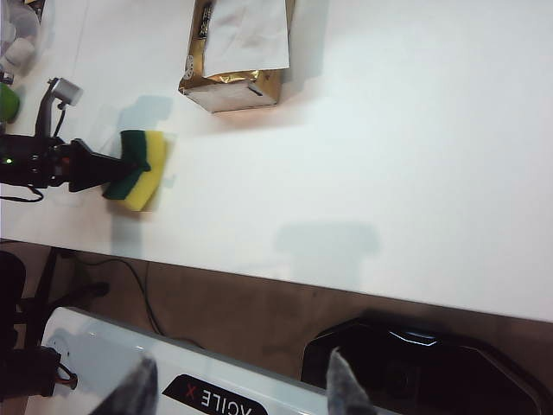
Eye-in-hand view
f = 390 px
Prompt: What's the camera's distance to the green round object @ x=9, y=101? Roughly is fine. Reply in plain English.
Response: Seen from the camera, the green round object @ x=9, y=101 lies at a depth of 77 centimetres.

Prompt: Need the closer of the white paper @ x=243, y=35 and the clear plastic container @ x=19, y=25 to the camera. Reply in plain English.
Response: Of the white paper @ x=243, y=35 and the clear plastic container @ x=19, y=25, nearest the camera position is the white paper.

